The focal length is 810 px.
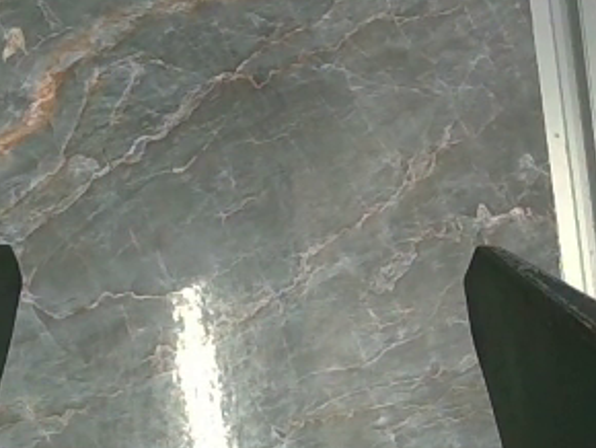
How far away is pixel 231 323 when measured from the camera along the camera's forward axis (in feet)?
0.939

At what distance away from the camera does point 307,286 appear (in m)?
0.290

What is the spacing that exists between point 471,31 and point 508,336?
182 mm

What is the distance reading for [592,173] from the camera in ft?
1.049

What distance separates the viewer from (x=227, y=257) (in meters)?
0.283

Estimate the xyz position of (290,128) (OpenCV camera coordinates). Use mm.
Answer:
(-3, -34, 281)

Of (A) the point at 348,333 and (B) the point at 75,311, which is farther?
(A) the point at 348,333

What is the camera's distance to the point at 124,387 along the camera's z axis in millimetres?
282

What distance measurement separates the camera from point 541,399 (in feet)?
0.392

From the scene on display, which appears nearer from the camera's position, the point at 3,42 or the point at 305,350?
the point at 3,42

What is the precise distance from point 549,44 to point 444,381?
130 millimetres

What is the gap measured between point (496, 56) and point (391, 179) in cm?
5.9

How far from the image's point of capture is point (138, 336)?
28.0cm

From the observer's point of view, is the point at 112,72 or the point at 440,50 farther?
the point at 440,50

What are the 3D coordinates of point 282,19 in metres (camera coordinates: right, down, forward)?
(-0.005, -0.071, 0.276)

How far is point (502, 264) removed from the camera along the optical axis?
13.7cm

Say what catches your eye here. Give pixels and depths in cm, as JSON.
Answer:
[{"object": "desk", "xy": [112, 31], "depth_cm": 26.5}]

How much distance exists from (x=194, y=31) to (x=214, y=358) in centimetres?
11.4
